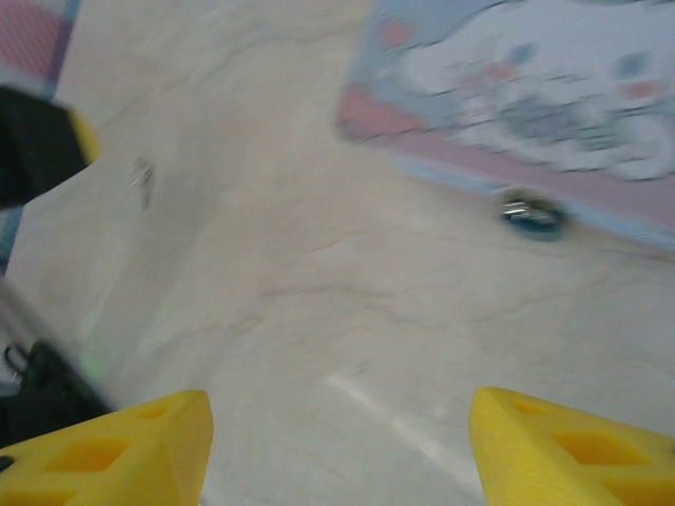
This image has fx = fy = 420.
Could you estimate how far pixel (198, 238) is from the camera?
34.5 cm

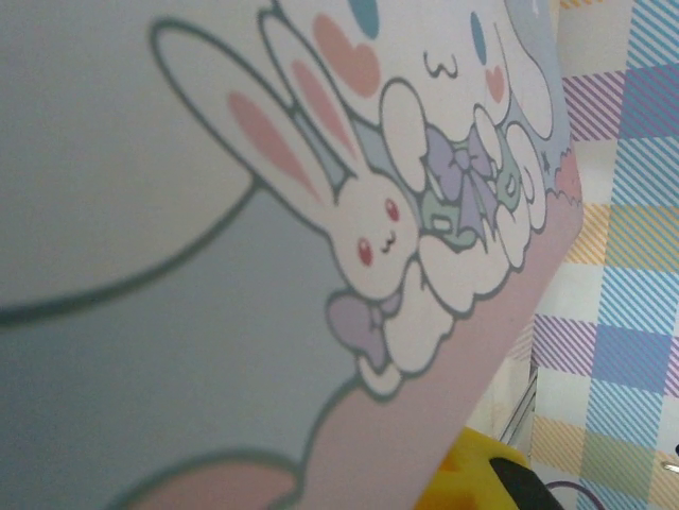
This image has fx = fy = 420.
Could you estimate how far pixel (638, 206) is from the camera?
55.7 cm

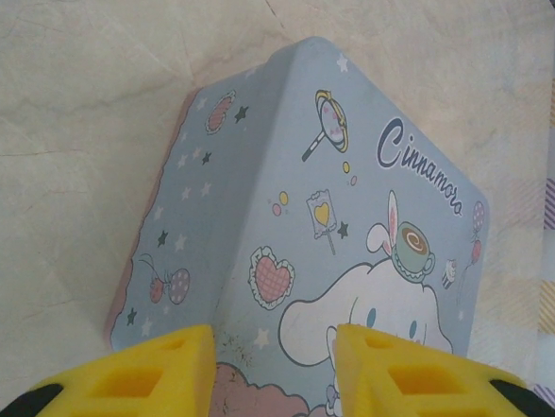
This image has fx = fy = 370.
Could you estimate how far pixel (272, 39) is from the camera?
20.2 cm

